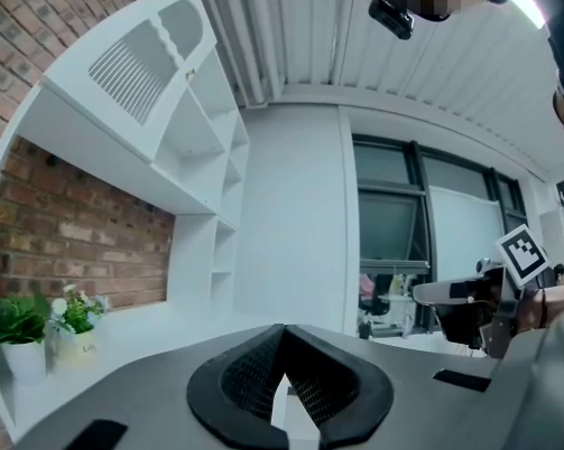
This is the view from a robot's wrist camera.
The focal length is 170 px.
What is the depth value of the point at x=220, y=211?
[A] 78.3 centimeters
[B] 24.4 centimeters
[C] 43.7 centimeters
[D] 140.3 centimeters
A
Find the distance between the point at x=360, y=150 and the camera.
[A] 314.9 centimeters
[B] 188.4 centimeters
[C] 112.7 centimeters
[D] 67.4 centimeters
B
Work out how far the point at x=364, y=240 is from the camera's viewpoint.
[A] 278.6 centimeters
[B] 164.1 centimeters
B
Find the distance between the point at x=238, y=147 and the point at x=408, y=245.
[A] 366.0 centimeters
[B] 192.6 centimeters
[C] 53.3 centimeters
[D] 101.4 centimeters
B
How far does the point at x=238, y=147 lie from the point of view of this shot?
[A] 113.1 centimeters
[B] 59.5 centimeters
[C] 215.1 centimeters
A
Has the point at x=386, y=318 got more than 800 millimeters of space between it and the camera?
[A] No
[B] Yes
B
